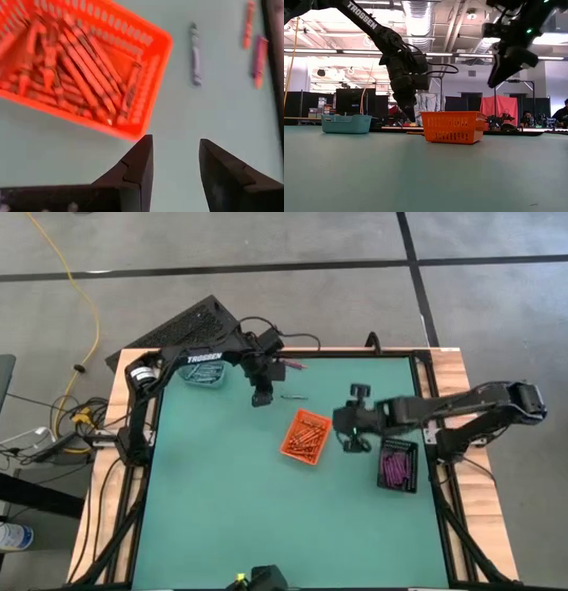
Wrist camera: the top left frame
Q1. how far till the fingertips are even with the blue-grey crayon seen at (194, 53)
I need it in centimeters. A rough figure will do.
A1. 21 cm

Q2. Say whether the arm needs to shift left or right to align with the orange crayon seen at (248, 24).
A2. right

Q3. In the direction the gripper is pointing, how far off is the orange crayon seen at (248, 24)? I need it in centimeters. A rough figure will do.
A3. 30 cm

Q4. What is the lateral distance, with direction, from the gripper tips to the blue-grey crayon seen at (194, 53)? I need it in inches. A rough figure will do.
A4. 2 in to the right

